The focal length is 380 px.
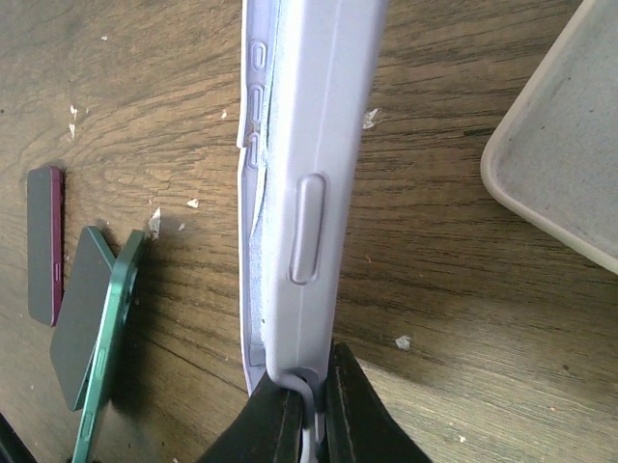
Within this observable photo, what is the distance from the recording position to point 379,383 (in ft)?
0.468

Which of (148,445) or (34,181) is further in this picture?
(34,181)

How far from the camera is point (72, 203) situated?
12.91 inches

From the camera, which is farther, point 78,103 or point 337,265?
point 78,103

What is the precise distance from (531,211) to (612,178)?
2.1 cm

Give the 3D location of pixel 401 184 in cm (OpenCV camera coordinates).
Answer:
(3.5, -1.7, 13.9)

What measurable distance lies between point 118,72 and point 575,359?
0.319 metres

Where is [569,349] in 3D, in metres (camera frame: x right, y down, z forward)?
(0.075, 0.034, 0.106)

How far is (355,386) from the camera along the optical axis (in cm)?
7.1

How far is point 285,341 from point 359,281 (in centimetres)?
8.7

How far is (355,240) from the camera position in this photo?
15.0cm

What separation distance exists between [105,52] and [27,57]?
0.200 meters

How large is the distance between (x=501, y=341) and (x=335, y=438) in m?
0.079

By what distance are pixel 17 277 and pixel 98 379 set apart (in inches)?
12.18

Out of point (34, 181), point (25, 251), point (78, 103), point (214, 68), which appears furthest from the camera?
point (25, 251)

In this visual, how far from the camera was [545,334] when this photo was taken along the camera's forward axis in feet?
0.360

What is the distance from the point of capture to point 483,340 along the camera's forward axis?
0.394ft

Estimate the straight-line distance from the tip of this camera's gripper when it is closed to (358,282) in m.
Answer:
0.059

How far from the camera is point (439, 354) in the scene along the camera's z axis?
129 mm

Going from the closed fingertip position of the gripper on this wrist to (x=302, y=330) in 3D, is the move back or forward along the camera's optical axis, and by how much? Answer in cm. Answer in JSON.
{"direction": "back", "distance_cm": 3.0}

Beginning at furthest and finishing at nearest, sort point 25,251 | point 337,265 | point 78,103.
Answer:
point 25,251
point 78,103
point 337,265

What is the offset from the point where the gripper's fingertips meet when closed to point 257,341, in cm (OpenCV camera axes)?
(-2.1, 0.8, 4.9)

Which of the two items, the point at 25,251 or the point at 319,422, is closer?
the point at 319,422

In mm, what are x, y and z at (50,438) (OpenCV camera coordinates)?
(-244, 197, 355)

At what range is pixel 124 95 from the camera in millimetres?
273

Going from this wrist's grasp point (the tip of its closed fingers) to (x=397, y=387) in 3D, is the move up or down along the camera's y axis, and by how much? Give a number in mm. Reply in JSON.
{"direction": "down", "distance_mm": 23}

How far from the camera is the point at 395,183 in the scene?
5.51 inches
